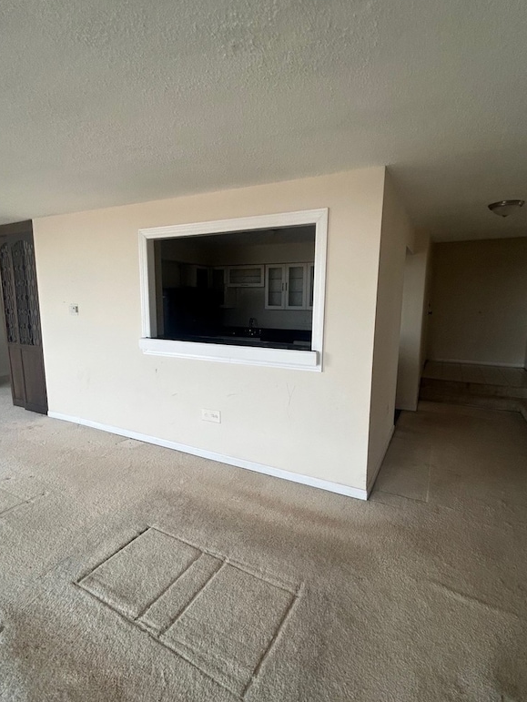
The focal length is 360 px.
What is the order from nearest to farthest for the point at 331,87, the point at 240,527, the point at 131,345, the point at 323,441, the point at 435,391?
1. the point at 331,87
2. the point at 240,527
3. the point at 323,441
4. the point at 131,345
5. the point at 435,391

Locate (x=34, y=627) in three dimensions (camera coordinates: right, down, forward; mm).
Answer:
(-978, 1179, 1506)

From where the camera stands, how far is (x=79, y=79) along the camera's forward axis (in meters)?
1.33

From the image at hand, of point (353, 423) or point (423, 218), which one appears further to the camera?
point (423, 218)

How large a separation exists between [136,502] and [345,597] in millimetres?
1477

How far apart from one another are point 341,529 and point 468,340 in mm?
5209

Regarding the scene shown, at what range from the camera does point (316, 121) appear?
1660mm

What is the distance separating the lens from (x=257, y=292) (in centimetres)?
558

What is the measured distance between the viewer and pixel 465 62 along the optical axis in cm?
123

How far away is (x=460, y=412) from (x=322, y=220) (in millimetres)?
3254

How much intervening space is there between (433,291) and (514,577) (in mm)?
5287

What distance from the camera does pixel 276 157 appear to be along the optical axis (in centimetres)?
211

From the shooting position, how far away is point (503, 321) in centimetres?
601

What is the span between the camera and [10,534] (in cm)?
210

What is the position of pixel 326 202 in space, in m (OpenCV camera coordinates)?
(0.42, -0.99, 2.44)

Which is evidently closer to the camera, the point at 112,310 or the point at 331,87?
the point at 331,87

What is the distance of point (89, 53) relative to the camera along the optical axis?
118cm

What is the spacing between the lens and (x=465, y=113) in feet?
5.11

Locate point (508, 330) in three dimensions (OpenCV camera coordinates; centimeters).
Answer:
(402, -34, 601)

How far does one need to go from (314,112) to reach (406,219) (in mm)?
1988

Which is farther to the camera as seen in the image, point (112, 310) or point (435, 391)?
point (435, 391)

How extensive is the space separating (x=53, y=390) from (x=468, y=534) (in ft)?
13.8

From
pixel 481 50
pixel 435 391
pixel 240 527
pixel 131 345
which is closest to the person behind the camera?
pixel 481 50
